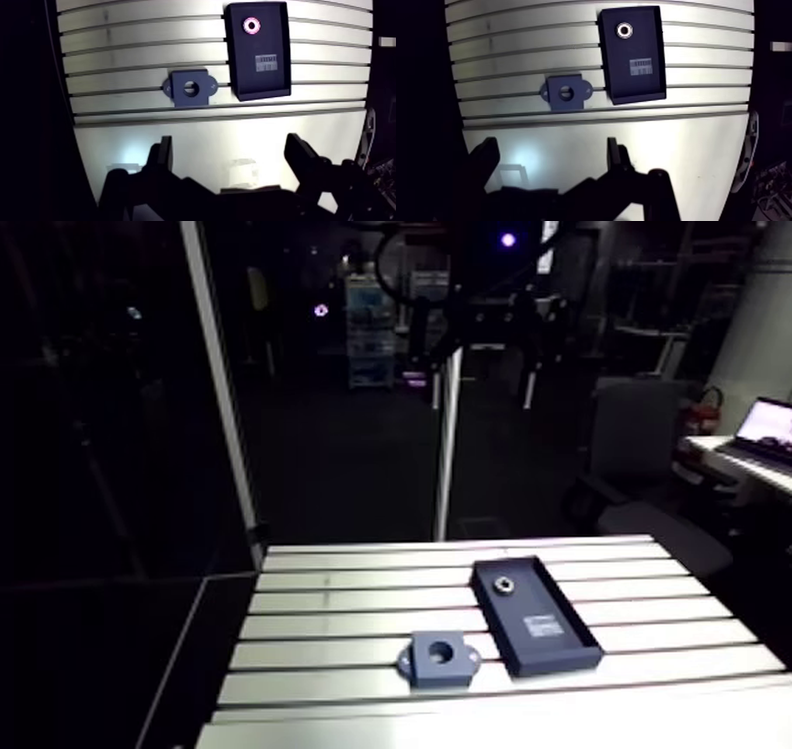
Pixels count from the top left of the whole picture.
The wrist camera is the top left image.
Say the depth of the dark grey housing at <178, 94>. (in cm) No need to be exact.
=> 49 centimeters
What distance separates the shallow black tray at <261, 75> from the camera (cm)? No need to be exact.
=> 51 centimeters
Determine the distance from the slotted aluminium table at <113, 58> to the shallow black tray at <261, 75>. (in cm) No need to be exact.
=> 33 centimeters
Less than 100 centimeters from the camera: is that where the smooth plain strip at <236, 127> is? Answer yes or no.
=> yes
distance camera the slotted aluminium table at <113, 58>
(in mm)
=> 483 millimeters
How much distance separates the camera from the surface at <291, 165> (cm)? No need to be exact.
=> 16 centimeters
